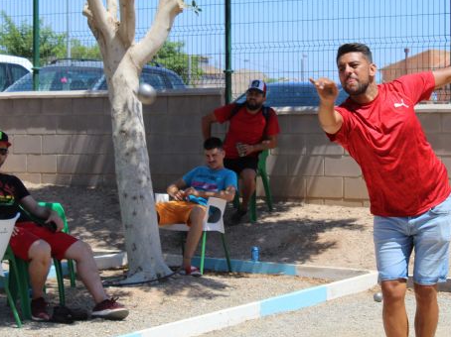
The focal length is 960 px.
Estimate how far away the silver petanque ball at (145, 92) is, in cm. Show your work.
Edge pixels: (146, 83), (146, 105)
Physical size ≈ 17.8 cm
Size in pixels = 105 − 83 = 22 px
Depth = focal length × physical size ÷ size in pixels = 960 × 17.8 ÷ 22 = 776.7 cm
